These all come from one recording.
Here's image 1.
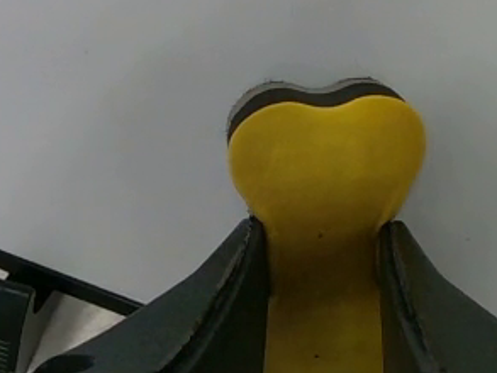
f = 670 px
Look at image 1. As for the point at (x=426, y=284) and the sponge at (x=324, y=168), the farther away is the sponge at (x=324, y=168).
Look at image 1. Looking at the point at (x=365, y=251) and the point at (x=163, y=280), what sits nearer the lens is the point at (x=365, y=251).
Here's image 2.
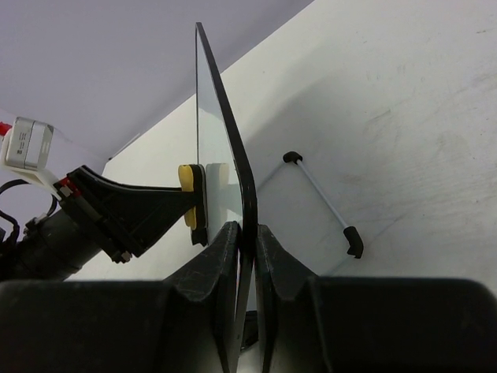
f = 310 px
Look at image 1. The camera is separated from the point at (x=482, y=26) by 0.138 metres.
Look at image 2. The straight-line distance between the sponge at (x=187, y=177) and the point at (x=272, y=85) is 0.212 metres.
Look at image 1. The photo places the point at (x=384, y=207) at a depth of 0.135 metres.
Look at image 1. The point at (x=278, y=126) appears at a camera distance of 0.129 metres.
